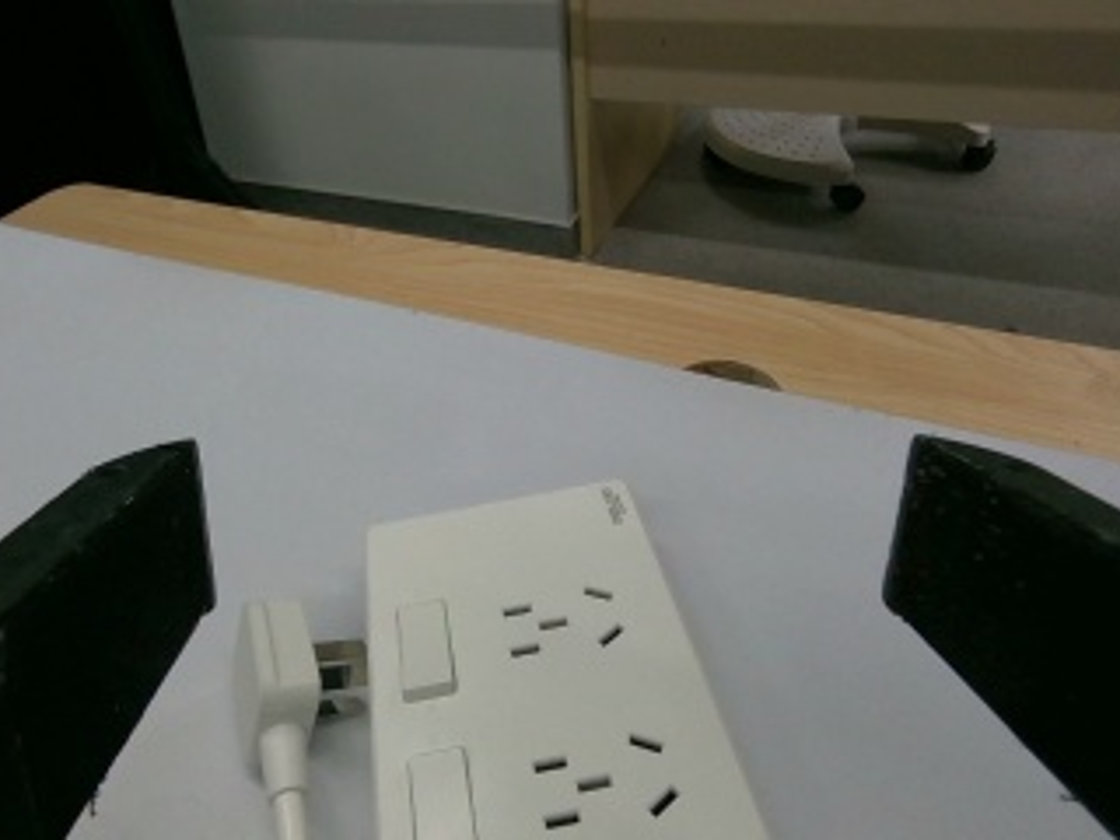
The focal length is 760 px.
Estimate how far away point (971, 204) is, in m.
1.558
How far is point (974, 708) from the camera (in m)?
0.201
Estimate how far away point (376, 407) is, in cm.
32.4
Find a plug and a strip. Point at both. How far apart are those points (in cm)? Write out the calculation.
Plug: pixel (274, 666), depth ≈ 19.5 cm
Strip: pixel (565, 684), depth ≈ 19.4 cm
Offset across the image ≈ 7.5 cm
Depth offset = 19.5 - 19.4 = 0.1 cm
Total distance = √(offset across the image² + depth offset²) = √(7.5² + 0.1²) = 7.5 cm
